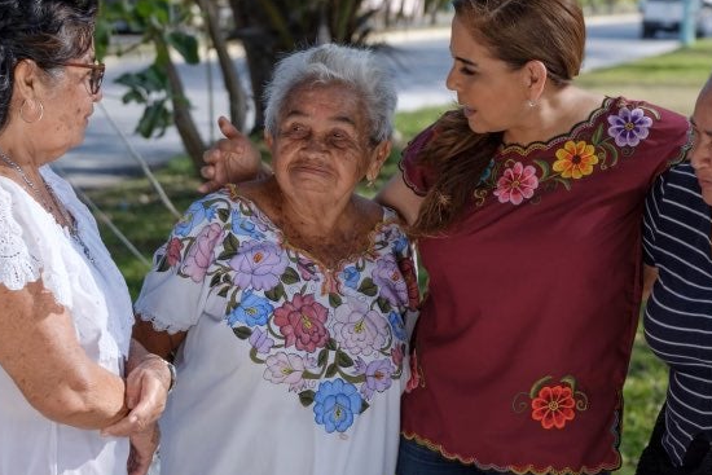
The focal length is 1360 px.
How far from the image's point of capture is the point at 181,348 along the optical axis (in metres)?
2.90

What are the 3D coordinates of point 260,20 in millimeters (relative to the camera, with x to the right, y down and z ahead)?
(-728, -1667, 10466)

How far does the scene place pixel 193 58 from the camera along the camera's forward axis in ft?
16.8

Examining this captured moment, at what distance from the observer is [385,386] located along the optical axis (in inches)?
113

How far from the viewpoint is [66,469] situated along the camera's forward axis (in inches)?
94.7

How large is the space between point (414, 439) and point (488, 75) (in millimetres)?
801

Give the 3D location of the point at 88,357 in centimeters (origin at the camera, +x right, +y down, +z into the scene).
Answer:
(-46, 21, 238)

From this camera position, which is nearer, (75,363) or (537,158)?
(75,363)

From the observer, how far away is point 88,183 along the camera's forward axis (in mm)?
12328

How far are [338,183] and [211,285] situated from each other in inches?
13.5

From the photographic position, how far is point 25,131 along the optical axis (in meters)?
2.39

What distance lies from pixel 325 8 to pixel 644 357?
4199 millimetres

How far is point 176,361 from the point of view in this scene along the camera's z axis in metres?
2.90

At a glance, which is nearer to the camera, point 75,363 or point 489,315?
point 75,363

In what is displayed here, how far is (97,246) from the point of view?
263cm

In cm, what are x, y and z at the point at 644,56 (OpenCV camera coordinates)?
(722, -455, 3376)

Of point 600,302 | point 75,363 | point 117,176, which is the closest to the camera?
point 75,363

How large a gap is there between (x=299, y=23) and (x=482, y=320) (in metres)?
7.46

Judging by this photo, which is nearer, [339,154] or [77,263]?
[77,263]

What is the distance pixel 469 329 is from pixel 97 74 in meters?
0.93

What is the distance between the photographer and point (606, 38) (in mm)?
44754

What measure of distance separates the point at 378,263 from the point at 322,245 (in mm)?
132

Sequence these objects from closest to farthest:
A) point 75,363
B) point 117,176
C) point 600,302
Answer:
point 75,363 < point 600,302 < point 117,176
